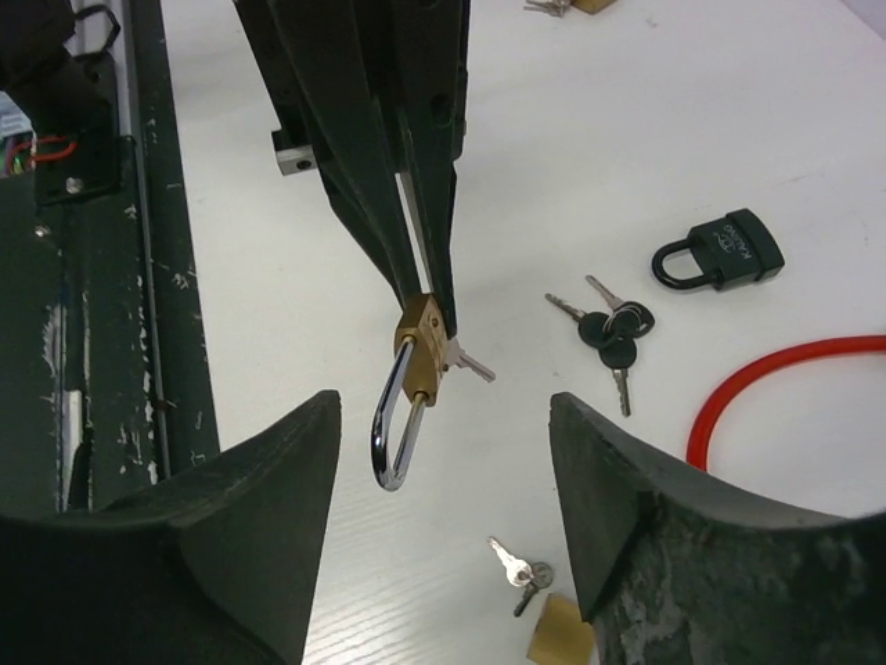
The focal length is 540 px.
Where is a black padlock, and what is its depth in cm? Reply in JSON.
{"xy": [737, 252], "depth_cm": 39.7}
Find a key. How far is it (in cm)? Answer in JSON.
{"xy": [619, 353], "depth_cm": 38.3}
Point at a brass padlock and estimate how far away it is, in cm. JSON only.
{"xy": [420, 329], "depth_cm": 16.8}
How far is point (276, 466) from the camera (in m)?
0.093
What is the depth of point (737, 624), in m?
0.057
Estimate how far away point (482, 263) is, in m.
0.429
